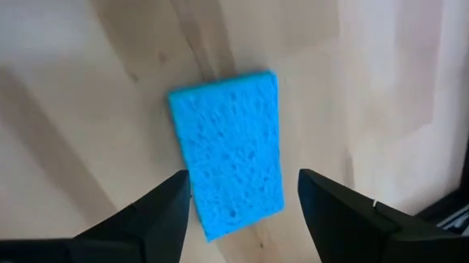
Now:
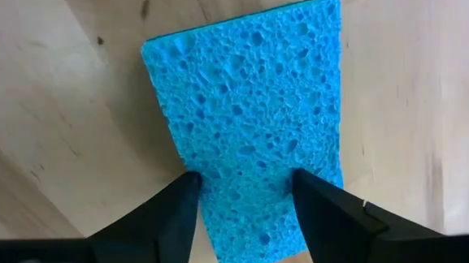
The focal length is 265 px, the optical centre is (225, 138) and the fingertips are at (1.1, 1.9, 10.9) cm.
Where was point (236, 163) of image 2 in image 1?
[218, 165]
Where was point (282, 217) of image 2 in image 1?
[244, 199]
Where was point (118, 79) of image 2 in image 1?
[145, 108]
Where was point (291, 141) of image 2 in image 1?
[250, 152]
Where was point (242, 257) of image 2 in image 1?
[219, 226]
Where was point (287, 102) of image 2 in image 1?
[248, 130]
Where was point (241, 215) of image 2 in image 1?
[220, 199]
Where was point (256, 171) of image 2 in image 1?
[230, 170]
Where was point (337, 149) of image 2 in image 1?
[278, 156]
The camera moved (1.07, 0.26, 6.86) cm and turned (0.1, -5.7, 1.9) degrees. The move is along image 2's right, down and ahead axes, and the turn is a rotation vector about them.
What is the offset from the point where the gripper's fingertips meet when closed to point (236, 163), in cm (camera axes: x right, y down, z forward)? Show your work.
In image 1: (218, 165)
Lens distortion: small, but there's too little parallax to triangulate reliably
Depth by eye: about 9.5 cm
Right of the camera = (x - centre x) * depth / focal length = (236 - 225) * 9.5 / 265 = 0.4 cm
Down from the camera = (y - centre y) * depth / focal length = (163 - 138) * 9.5 / 265 = 0.9 cm
Offset = (right, down, depth) - fingertips = (0.4, 0.9, 9.5) - (1.1, 1.9, 10.9) = (-0.7, -1.0, -1.4) cm
Between the fingers? maybe
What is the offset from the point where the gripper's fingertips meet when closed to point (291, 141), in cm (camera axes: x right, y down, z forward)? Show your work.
In image 1: (250, 152)
Lens distortion: small, but there's too little parallax to triangulate reliably
Depth by eye: about 9.6 cm
Right of the camera = (x - centre x) * depth / focal length = (291 - 225) * 9.6 / 265 = 2.4 cm
Down from the camera = (y - centre y) * depth / focal length = (141 - 138) * 9.6 / 265 = 0.1 cm
Offset = (right, down, depth) - fingertips = (2.4, 0.1, 9.6) - (1.1, 1.9, 10.9) = (1.3, -1.8, -1.3) cm
Between the fingers? no
